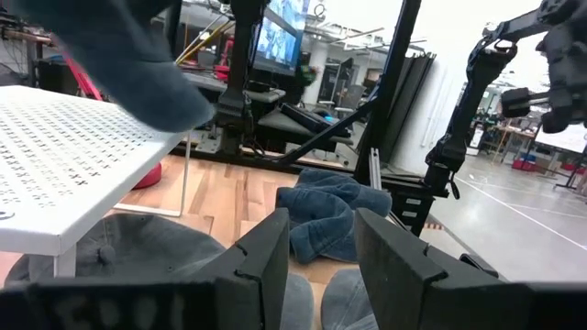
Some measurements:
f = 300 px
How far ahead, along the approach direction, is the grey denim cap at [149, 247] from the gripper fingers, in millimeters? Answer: About 131 mm.
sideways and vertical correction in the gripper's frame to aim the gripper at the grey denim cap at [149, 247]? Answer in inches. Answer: You'd move 5.7 in left and 4.2 in down.
